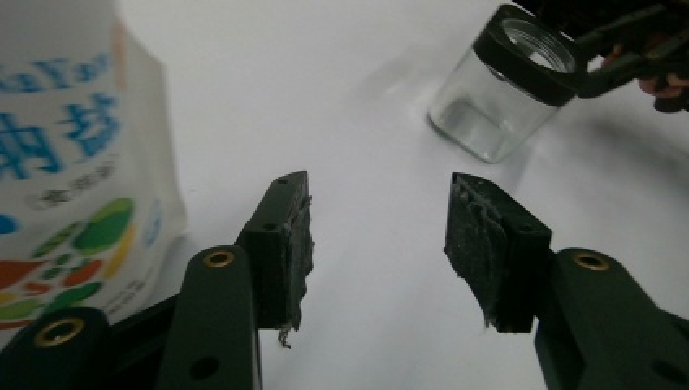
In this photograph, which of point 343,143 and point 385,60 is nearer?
point 343,143

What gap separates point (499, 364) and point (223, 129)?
208mm

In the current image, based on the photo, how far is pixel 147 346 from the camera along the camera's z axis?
63 millimetres

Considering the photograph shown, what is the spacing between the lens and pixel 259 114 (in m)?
0.233

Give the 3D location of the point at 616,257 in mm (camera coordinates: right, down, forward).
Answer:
(206, 47, 265)

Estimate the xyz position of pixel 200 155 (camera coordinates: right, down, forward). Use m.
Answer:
(-0.083, -0.023, 0.202)

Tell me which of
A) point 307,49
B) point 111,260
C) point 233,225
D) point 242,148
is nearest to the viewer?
point 111,260

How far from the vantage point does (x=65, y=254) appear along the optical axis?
3.70 inches

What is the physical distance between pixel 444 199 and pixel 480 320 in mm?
82

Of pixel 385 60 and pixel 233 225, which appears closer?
pixel 233 225

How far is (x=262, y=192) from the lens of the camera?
201mm

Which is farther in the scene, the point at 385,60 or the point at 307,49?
the point at 385,60

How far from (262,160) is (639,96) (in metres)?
0.496

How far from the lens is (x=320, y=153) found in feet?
0.757

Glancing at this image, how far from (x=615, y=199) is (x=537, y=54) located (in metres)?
0.155

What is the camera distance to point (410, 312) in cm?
18.9

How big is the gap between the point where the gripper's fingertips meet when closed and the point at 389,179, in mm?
127

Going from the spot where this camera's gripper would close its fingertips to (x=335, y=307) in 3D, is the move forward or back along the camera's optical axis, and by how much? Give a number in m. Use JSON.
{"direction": "forward", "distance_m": 0.066}

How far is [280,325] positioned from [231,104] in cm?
18.5

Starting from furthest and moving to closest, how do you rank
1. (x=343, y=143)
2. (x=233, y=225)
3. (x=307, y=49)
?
1. (x=307, y=49)
2. (x=343, y=143)
3. (x=233, y=225)

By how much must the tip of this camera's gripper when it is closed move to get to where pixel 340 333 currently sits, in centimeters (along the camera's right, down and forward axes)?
(-1.2, 6.5, 6.0)

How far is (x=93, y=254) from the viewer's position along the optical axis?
0.334 feet

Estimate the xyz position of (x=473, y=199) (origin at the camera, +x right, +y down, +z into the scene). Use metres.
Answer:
(0.034, 0.001, 0.094)

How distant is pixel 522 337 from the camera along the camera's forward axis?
202mm

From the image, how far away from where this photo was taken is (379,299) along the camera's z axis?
18.7cm

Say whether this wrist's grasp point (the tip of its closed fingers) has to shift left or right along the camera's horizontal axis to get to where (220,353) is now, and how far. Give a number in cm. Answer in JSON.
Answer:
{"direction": "left", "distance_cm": 2.8}

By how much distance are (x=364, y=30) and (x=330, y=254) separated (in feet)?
0.772
